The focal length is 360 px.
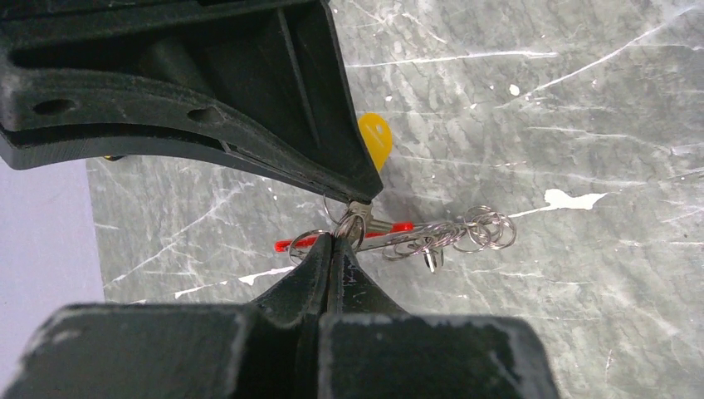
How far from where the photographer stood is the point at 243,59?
117 millimetres

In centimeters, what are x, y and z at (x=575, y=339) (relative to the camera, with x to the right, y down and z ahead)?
(14.6, 9.0, 23.1)

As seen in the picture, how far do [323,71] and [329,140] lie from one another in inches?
1.03

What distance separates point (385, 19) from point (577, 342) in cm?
27.7

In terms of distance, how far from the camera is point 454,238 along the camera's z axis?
261mm

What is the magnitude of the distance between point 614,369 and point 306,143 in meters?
0.238

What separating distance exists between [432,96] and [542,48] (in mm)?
79

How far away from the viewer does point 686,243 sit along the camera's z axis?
0.205m

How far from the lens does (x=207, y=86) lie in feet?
0.327

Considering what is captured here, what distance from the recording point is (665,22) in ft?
0.686

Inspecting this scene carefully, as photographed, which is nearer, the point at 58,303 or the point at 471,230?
the point at 471,230

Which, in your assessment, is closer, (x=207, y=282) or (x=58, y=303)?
(x=207, y=282)

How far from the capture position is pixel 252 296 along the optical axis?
36.9 cm

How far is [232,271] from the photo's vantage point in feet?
1.253

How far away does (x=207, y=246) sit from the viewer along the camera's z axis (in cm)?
40.1

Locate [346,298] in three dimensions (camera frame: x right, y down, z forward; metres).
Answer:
(-0.001, 0.022, 0.083)

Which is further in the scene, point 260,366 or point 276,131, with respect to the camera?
point 276,131
